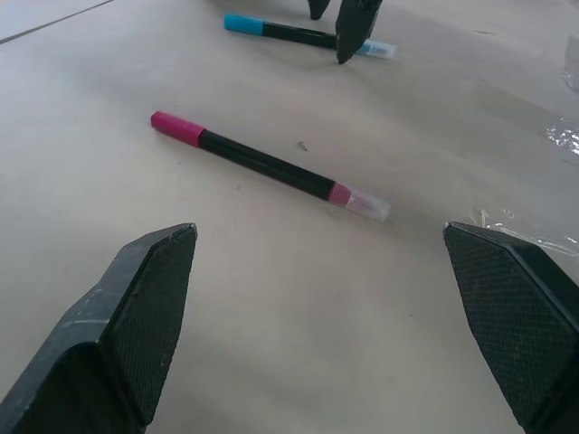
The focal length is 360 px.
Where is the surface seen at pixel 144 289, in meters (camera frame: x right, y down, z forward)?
(-0.027, 0.013, 0.066)

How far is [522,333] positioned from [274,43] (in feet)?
0.921

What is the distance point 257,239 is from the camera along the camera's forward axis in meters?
0.164

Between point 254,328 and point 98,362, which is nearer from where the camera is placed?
point 98,362

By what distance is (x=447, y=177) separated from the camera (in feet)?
0.703

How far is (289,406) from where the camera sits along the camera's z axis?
0.121 metres

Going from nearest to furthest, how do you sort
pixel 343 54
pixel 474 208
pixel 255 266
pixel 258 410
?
1. pixel 258 410
2. pixel 255 266
3. pixel 474 208
4. pixel 343 54

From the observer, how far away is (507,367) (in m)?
0.071

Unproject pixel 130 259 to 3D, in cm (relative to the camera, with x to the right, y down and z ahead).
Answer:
(-3.2, 0.8, 6.9)

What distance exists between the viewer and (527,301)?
0.215ft

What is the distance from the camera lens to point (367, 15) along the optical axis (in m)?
0.257

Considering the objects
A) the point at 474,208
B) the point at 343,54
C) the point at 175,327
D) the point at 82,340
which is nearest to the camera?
the point at 82,340

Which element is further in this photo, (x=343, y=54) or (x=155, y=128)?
(x=343, y=54)

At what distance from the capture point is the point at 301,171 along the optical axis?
7.48 inches

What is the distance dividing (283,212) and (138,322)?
0.119m

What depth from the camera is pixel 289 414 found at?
0.391 ft

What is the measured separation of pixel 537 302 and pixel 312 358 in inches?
3.42

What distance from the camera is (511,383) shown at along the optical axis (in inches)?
2.74

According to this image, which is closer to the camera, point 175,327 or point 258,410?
point 175,327

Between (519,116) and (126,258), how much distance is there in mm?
319

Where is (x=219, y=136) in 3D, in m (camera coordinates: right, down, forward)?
(-0.040, -0.045, 0.196)

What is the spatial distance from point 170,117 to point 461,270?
17.2cm

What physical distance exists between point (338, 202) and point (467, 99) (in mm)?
178
